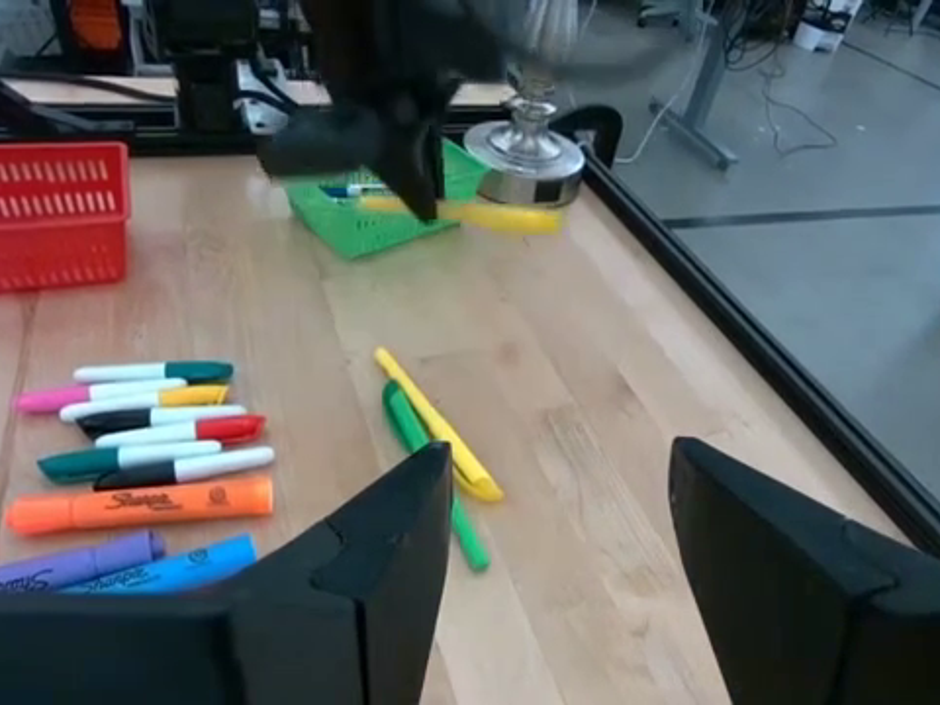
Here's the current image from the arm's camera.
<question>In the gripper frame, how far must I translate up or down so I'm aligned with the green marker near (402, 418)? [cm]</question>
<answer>down 11.3 cm</answer>
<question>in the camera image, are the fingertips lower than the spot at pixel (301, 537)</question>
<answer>no</answer>
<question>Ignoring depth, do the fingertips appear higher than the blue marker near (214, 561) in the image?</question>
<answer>yes</answer>
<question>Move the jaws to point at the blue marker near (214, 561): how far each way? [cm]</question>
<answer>left 14.2 cm, down 13.7 cm</answer>
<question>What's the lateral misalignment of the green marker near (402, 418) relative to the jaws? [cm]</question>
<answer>left 6.6 cm</answer>
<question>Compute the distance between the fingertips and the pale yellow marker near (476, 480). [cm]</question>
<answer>approximately 25.6 cm</answer>
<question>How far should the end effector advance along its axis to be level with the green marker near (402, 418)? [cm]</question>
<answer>approximately 24.9 cm</answer>
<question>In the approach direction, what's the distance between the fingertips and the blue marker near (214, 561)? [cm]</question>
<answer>approximately 14.6 cm</answer>
